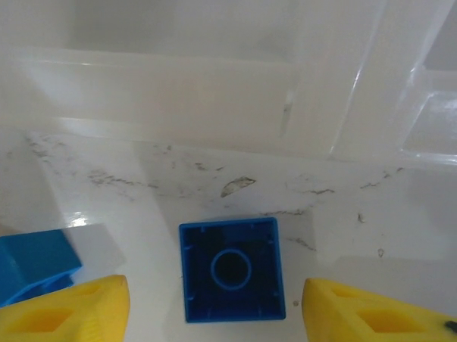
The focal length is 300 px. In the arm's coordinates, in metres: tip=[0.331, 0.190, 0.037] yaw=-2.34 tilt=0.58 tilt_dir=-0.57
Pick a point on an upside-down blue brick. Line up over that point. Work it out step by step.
Upside-down blue brick: pixel (232, 270)
Spot straight below the gripper: (217, 290)
Gap right in the image ≈ 0.004 m
Gap up in the image ≈ 0.006 m
Image right, in the arm's axes = (cos(yaw), sin(yaw)) = (cos(-2.34), sin(-2.34)) = (-0.696, -0.718)
Image up, in the arm's axes = (-sin(yaw), cos(yaw)) = (0.718, -0.696)
Move = gap right * image right + gap up * image up = 0.004 * (-0.696, -0.718) + 0.006 * (0.718, -0.696) = (0.002, -0.007) m
New position = tip + move = (0.331, 0.190) + (0.002, -0.007) = (0.333, 0.183) m
Length of the move = sqrt(0.002^2 + (-0.007)^2) = 0.007 m
Lined up before moving (within 0.02 m)? 0.007 < 0.02, so yes
